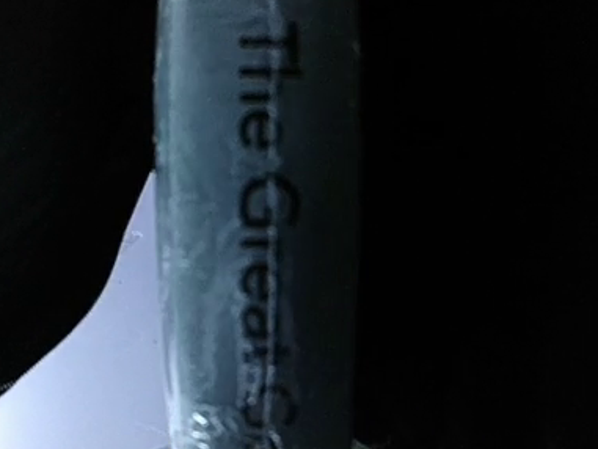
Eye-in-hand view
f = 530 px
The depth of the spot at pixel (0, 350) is 14.5 cm.
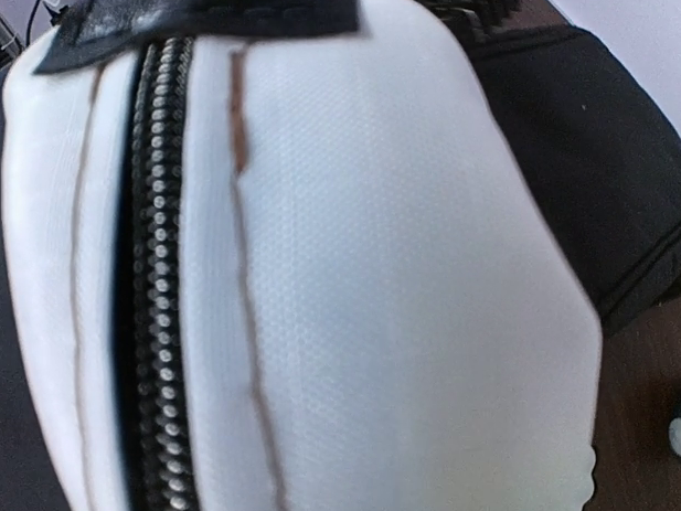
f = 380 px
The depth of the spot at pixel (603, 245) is 26.8 cm.
